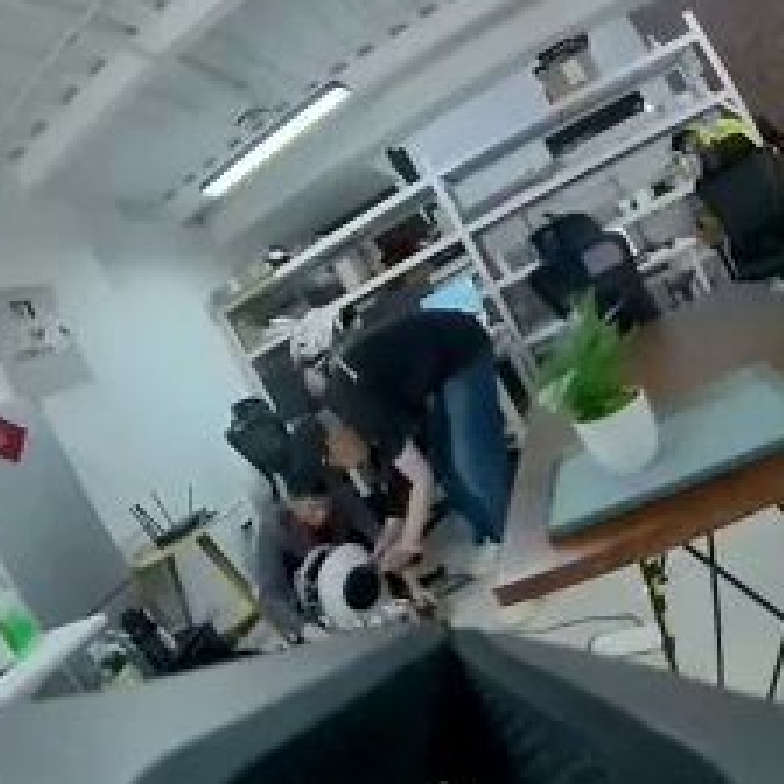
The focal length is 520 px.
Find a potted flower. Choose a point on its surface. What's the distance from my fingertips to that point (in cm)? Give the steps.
Where the fingertips would meet: pixel (417, 591), depth ≈ 10.7 cm
Potted flower: pixel (617, 428), depth ≈ 57.8 cm
Ahead = object depth − fingertip depth = 57.8 − 10.7 = 47.1 cm
Right of the fingertips ≈ 19.7 cm
Down from the fingertips ≈ 4.3 cm
Straight-line distance = √(ahead² + right² + down²) = √(47.1² + 19.7² + 4.3²) = 51.2 cm
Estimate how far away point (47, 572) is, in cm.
144.2
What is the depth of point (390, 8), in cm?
300.7
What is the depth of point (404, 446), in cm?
164.0
